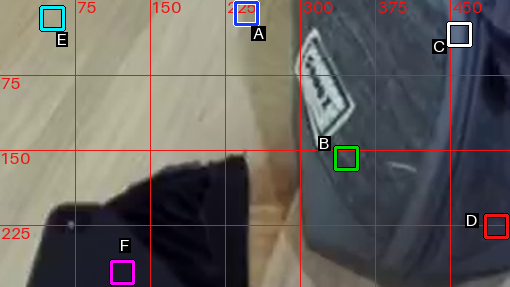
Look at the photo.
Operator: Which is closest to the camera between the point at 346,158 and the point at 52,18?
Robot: the point at 346,158
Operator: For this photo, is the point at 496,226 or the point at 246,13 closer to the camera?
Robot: the point at 496,226
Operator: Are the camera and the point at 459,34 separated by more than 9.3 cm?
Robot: yes
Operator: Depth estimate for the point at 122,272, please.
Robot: approximately 13.5 cm
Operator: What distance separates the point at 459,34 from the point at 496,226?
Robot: approximately 6.4 cm
